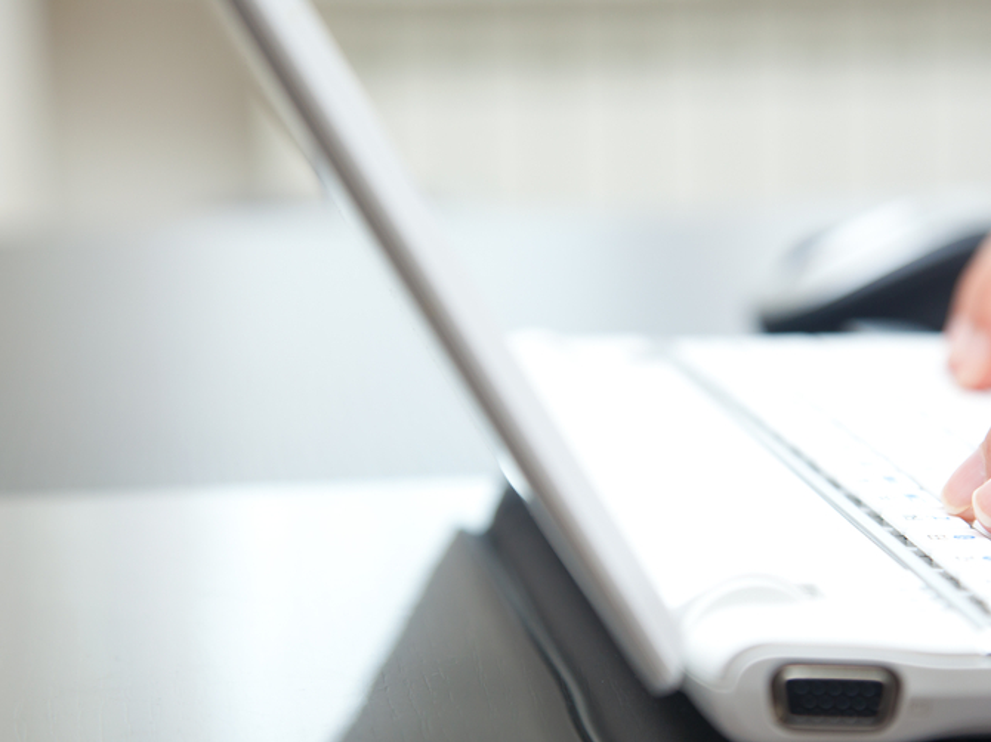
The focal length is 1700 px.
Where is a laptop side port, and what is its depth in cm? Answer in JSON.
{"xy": [834, 696], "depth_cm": 20.5}
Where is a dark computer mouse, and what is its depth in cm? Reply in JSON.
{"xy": [876, 269], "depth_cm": 51.3}
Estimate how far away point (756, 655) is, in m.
0.201
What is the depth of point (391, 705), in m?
0.233
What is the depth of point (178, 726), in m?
0.228
